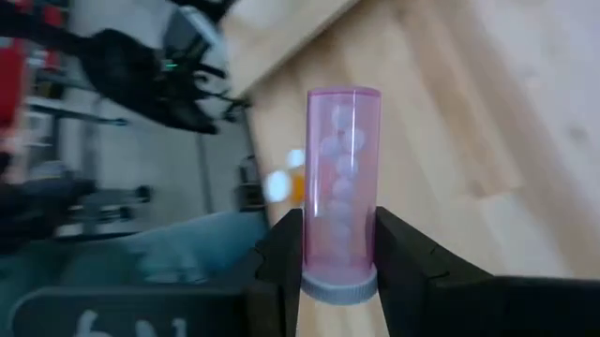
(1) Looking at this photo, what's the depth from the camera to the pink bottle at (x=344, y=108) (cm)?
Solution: 9.2cm
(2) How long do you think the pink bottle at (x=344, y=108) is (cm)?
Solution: 6.4cm
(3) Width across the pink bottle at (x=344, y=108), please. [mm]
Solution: 21mm
